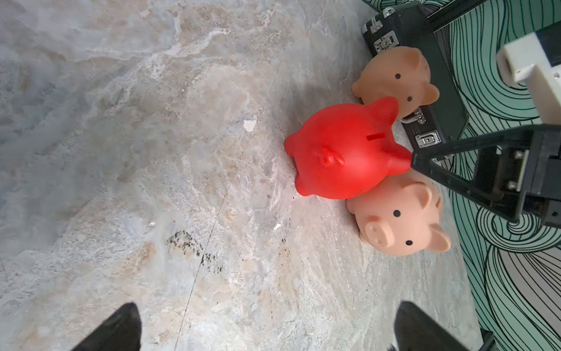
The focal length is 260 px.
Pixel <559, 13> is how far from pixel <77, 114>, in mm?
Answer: 862 millimetres
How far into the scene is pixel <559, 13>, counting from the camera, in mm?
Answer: 551 millimetres
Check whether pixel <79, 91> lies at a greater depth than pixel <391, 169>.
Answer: no
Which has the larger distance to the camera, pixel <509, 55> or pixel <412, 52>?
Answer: pixel <412, 52>
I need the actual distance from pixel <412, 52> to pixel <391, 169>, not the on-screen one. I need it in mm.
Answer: 203 millimetres
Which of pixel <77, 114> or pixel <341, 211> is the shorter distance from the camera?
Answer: pixel <77, 114>
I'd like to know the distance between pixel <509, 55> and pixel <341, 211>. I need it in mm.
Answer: 232 millimetres
